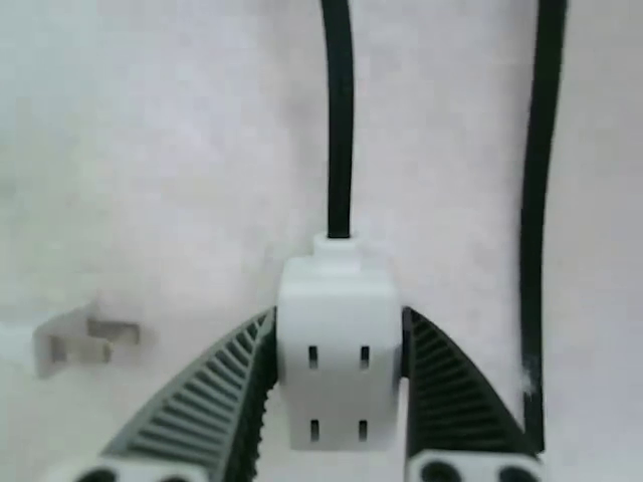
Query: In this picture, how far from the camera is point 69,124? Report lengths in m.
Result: 0.111 m
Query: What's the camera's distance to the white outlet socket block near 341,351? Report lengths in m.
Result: 0.103 m
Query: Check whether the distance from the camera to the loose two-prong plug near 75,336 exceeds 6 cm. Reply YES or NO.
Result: YES
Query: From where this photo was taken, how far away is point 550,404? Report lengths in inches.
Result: 5.2 in
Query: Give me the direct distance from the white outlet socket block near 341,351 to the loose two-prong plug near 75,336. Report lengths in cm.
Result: 6.7 cm
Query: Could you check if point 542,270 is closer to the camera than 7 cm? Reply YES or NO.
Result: NO
